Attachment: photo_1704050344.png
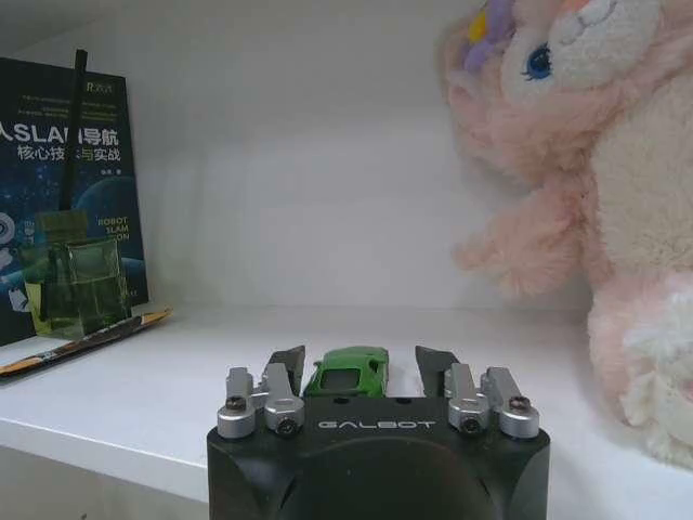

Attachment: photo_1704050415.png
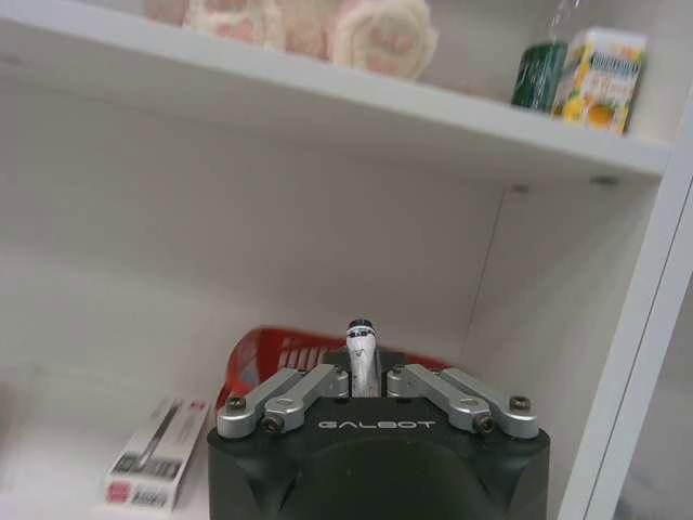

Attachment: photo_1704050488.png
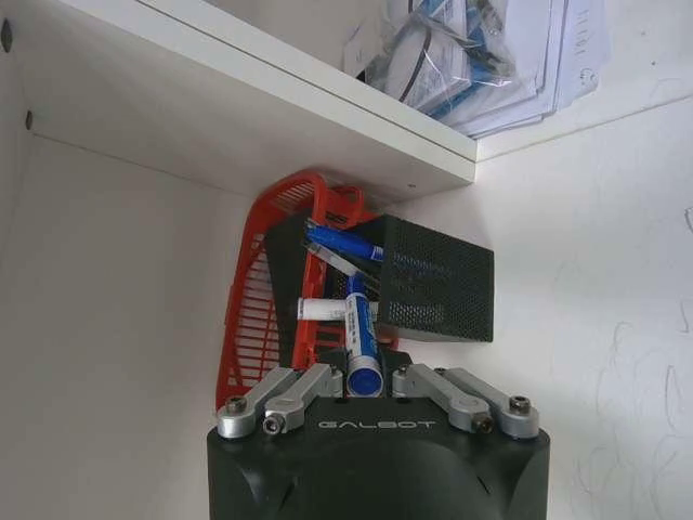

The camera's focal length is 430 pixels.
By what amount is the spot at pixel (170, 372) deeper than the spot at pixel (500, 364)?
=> 138 mm
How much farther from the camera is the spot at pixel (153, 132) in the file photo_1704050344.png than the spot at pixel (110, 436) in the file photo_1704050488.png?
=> 92 mm
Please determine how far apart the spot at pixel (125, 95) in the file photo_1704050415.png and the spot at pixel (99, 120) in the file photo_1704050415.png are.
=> 94 mm
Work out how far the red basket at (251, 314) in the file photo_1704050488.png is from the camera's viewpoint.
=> 484 mm
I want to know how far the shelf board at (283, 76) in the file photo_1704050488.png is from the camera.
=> 267 mm
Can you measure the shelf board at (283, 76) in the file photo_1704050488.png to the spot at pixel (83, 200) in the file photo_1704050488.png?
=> 261 mm
